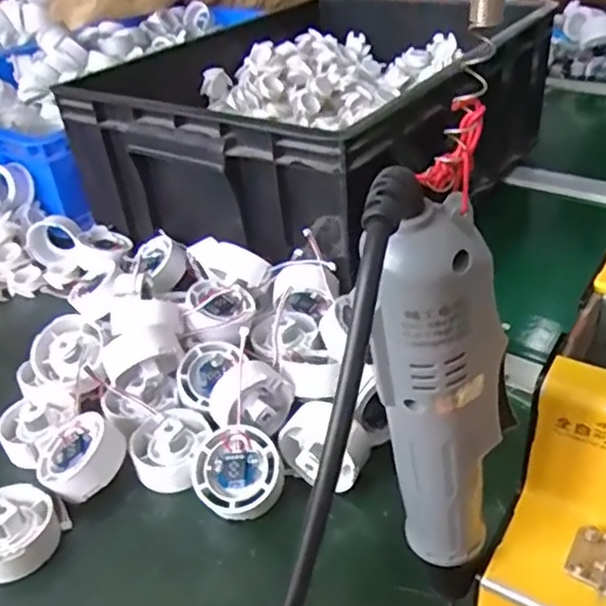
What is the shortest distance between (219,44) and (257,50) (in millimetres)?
58

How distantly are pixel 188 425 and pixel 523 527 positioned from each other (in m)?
0.240

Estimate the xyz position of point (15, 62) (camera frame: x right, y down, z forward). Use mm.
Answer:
(-396, -331, 906)

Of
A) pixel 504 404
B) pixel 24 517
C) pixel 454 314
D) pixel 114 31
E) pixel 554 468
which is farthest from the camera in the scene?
pixel 114 31

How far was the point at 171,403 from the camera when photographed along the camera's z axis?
1.567ft

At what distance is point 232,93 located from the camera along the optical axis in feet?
2.515

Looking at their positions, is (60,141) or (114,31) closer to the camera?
(60,141)

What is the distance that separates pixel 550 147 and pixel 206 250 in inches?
31.68

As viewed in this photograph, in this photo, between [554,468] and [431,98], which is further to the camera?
[431,98]

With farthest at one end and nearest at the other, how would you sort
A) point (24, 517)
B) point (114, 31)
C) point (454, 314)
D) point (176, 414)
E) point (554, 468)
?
point (114, 31)
point (176, 414)
point (24, 517)
point (554, 468)
point (454, 314)

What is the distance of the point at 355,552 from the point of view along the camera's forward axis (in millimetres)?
382

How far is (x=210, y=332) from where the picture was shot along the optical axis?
0.496 metres

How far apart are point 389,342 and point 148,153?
0.436 meters

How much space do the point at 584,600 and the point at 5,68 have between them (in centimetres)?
95.0

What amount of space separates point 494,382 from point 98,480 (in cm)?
29.3

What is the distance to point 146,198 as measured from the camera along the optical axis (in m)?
0.632

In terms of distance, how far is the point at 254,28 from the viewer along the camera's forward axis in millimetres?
788

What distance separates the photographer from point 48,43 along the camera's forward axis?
35.69 inches

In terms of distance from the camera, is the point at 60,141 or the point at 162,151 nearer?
the point at 162,151

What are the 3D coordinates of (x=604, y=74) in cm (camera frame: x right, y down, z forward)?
(45.1, -34.2, 98.1)

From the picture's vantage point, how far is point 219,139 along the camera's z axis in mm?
528

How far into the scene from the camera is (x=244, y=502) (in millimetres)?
400

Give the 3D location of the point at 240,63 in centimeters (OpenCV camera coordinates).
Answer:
(-7.4, -28.4, 78.0)
